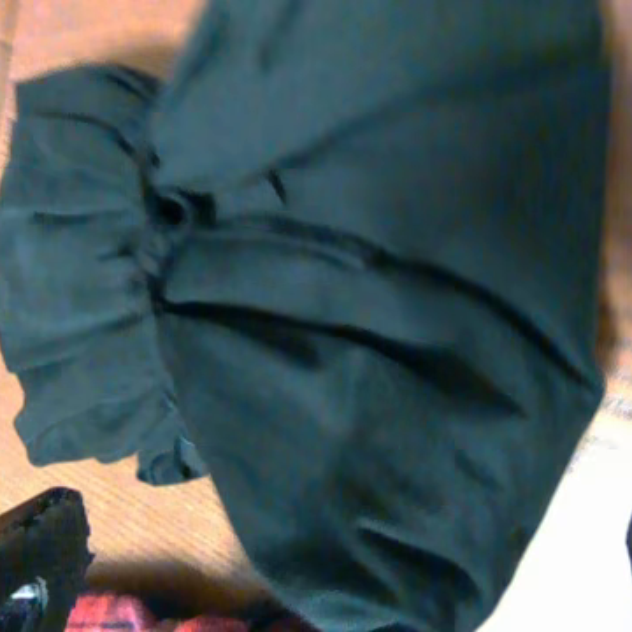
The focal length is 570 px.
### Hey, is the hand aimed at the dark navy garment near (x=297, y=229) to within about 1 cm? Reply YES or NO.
NO

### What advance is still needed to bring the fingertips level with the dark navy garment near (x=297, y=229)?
About 11.5 cm

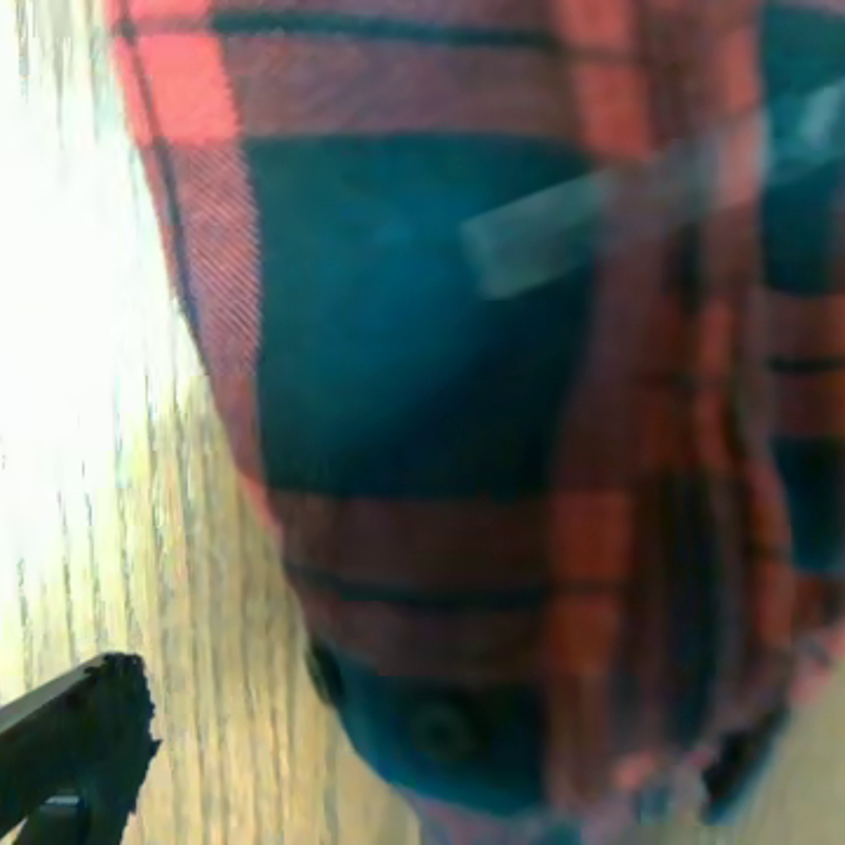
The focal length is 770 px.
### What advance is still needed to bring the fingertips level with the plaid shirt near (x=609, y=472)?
About 2.8 cm

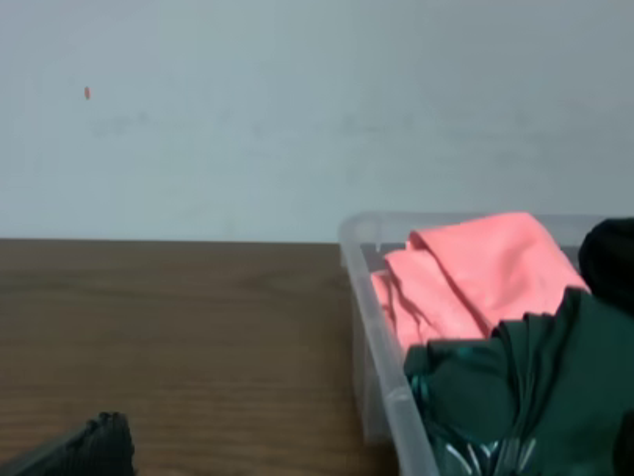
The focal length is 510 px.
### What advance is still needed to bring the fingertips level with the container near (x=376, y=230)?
About 25.5 cm

